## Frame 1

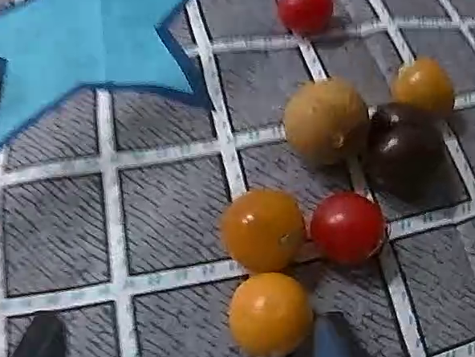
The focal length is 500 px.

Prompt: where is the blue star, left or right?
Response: Left

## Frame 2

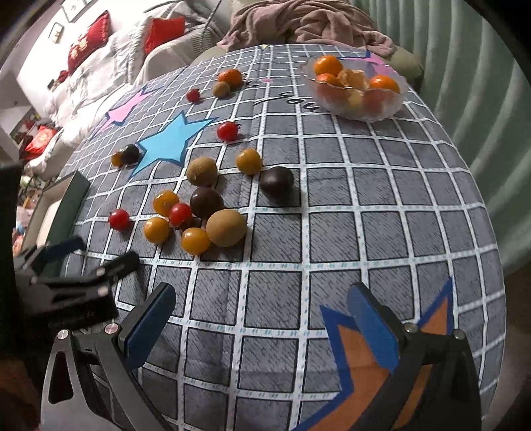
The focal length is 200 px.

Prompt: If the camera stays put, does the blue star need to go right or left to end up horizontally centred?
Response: Right

